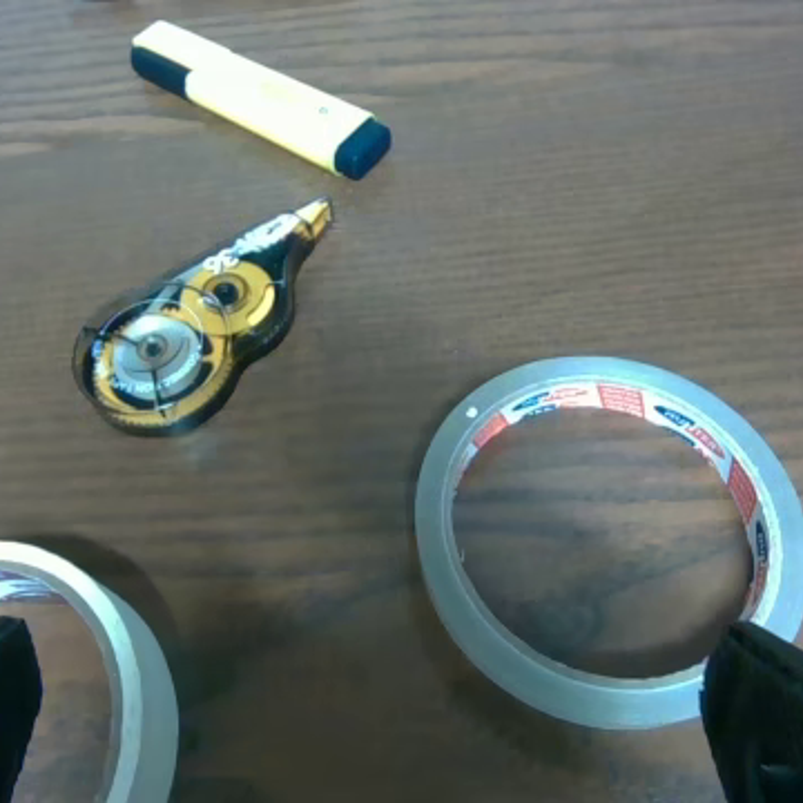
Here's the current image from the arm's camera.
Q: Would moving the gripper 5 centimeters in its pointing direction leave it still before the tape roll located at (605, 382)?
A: yes
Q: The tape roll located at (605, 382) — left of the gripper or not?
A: no
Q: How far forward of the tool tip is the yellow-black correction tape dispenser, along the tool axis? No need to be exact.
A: That'd be 13 centimeters.
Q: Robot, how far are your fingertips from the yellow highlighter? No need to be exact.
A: 21 centimeters, roughly.
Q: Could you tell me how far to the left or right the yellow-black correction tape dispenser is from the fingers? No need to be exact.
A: It's 6 centimeters to the left.
